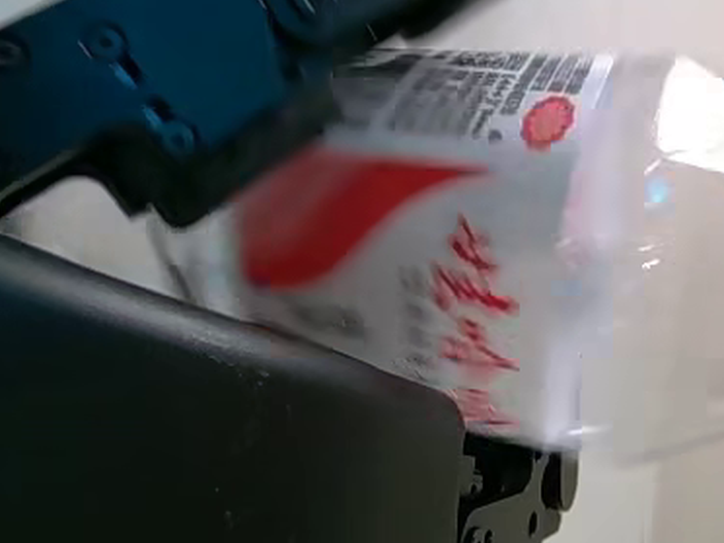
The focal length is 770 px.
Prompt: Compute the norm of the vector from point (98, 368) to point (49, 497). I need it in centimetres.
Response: 0.9 centimetres.

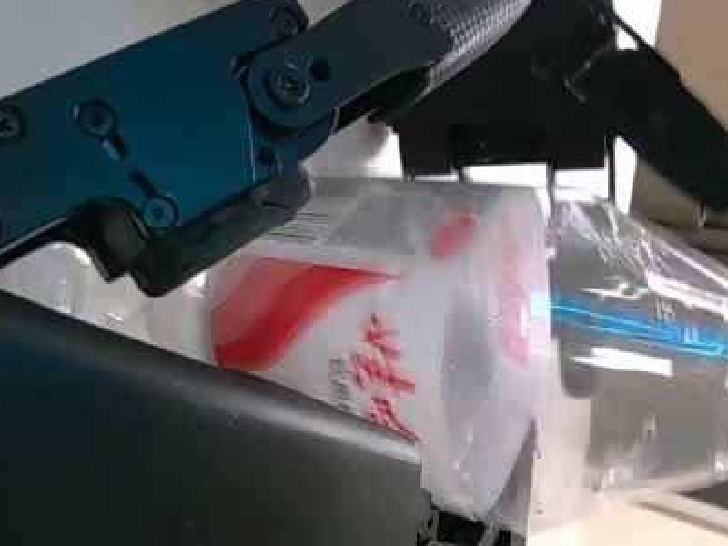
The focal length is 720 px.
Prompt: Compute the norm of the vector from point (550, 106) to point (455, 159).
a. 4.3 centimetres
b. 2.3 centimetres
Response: a

